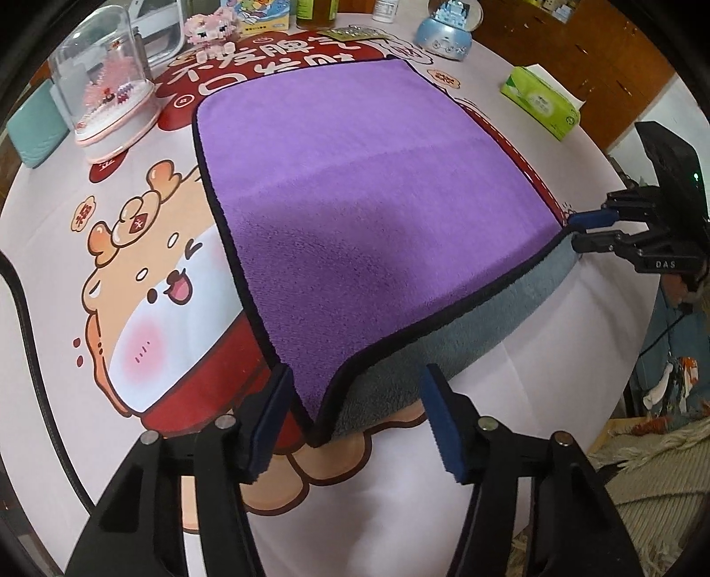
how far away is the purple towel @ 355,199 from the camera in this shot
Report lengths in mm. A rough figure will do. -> 179 millimeters
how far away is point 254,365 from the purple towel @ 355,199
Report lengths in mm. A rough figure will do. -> 125 millimeters
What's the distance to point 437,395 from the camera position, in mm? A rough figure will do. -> 94 millimeters
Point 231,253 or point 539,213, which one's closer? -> point 231,253
